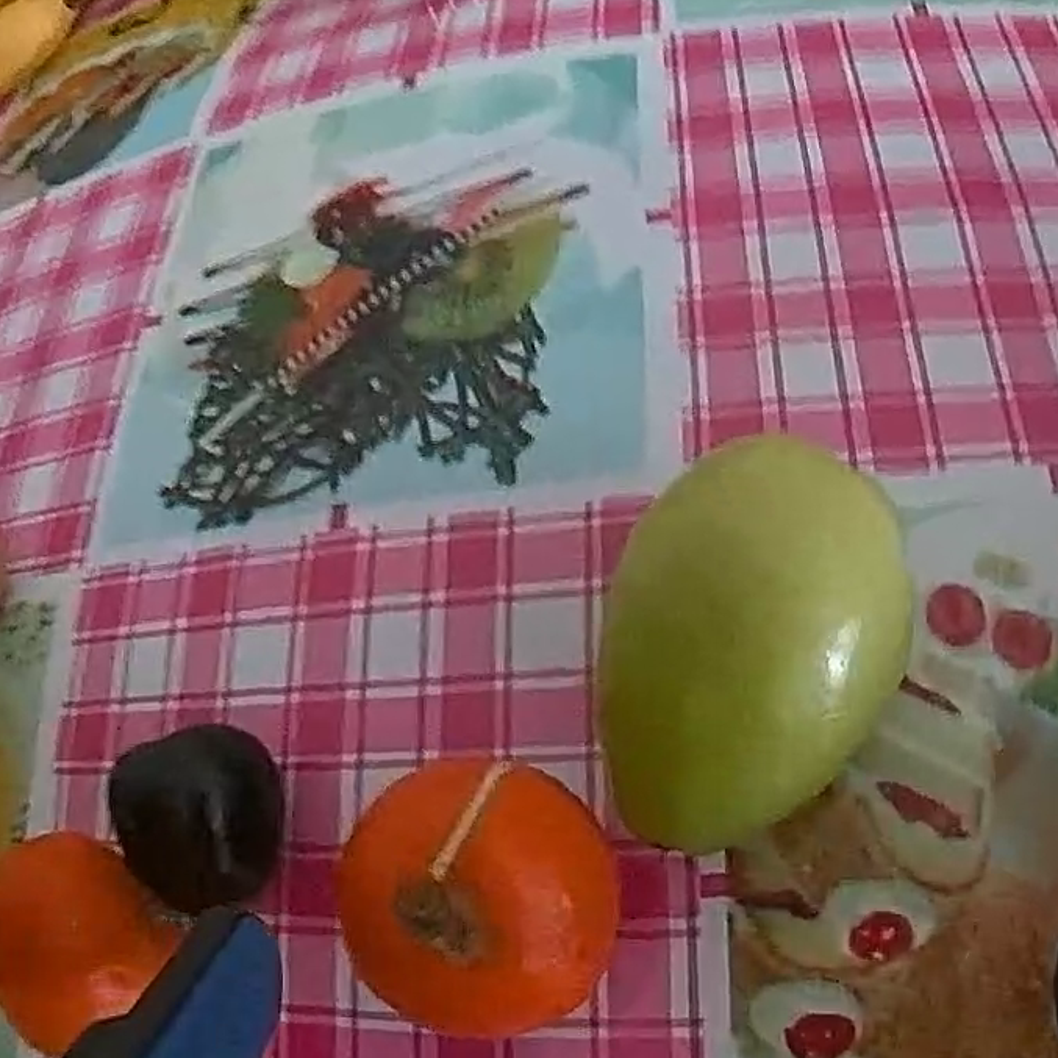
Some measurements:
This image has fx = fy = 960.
the green fruit at pixel <757, 599> span across:
0.038 m
